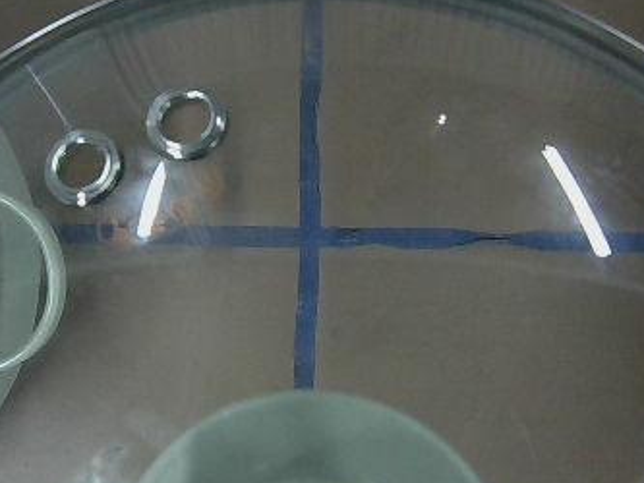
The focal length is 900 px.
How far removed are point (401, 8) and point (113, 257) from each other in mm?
258

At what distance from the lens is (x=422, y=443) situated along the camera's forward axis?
15.9 cm

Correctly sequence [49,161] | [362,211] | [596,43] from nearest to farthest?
[596,43], [49,161], [362,211]

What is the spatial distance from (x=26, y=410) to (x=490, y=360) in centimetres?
22.9

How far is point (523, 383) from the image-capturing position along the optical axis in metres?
0.447

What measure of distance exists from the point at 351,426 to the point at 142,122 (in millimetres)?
256

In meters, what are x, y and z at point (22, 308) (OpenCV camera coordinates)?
(-0.117, 0.026, 0.341)

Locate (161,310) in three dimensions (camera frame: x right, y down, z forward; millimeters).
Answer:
(-77, 33, 429)

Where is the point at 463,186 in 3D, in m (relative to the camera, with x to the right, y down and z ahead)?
(0.065, -0.026, 0.431)

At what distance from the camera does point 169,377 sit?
1.417ft

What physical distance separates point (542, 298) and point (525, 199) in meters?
0.049

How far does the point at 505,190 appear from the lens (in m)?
0.432

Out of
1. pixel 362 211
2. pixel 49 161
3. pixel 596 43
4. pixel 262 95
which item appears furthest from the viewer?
pixel 362 211

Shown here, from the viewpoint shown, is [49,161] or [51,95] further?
[49,161]

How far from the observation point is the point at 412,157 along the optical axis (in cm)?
42.9

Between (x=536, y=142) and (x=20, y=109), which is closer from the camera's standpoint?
(x=20, y=109)

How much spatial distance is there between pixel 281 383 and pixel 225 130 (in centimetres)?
12.5

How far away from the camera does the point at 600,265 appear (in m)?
0.440

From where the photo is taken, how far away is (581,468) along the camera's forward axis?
1.483 ft

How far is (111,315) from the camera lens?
0.428 metres

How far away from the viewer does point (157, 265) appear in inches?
16.66

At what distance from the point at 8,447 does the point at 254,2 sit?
1.034ft

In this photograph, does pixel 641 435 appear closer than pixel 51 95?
No
